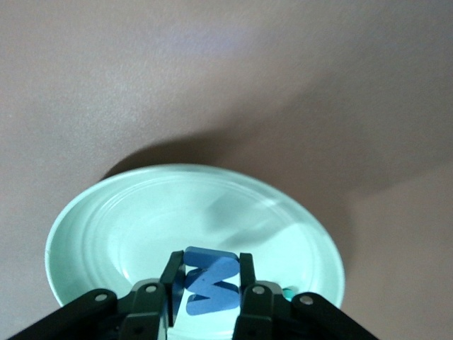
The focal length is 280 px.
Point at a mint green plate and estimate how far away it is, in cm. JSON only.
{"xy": [114, 239], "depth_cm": 19.8}
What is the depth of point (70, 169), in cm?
17.7
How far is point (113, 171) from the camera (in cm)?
17.6
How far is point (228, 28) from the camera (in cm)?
13.4
